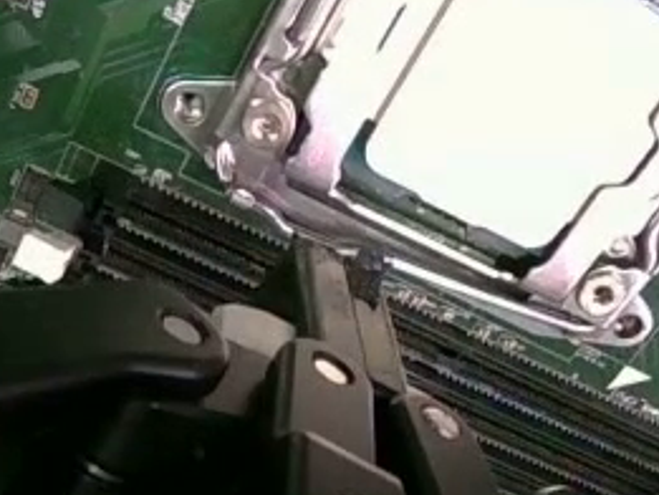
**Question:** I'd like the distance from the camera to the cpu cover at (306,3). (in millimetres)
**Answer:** Depth: 162 mm.

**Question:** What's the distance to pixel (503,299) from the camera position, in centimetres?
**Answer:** Approximately 19.0 cm.

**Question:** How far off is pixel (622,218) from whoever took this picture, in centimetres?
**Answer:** Pixel (622,218) sits about 18.1 cm away.

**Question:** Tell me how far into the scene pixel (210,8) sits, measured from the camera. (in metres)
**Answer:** Roughly 0.167 m.

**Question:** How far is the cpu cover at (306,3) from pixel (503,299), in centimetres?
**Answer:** Approximately 6.6 cm.

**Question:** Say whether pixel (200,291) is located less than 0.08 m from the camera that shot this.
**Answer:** No

